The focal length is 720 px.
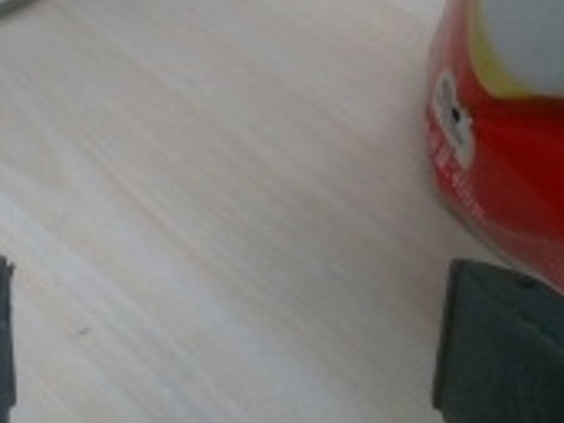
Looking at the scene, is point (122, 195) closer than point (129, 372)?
No

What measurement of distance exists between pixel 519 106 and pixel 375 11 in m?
0.114

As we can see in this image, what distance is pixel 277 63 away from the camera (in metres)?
0.227

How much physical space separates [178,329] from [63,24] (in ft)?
0.387

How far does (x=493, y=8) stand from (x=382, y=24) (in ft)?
0.347

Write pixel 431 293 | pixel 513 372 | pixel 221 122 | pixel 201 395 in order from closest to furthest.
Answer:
1. pixel 513 372
2. pixel 201 395
3. pixel 431 293
4. pixel 221 122

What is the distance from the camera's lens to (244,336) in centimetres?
16.8

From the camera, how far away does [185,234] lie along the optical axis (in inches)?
7.22

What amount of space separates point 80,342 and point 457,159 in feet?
0.312

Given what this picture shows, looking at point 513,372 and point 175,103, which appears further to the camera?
point 175,103

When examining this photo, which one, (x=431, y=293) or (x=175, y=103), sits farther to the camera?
(x=175, y=103)

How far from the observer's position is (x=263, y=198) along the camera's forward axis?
19.3cm

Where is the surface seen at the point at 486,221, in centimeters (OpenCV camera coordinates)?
(4.5, 0.3, 17.0)

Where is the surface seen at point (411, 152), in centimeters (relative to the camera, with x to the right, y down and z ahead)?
(3.5, -1.6, 21.0)

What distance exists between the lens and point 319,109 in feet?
0.710

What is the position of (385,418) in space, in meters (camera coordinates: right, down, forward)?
(0.022, 0.046, 0.160)

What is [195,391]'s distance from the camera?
0.517 ft

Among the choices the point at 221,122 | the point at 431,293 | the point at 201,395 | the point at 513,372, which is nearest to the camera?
the point at 513,372

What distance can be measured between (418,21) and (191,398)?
151 mm

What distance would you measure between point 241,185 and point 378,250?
4.0 centimetres

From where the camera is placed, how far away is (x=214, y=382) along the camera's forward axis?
16.0 cm

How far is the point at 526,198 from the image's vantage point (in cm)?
15.1

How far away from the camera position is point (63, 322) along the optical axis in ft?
0.535
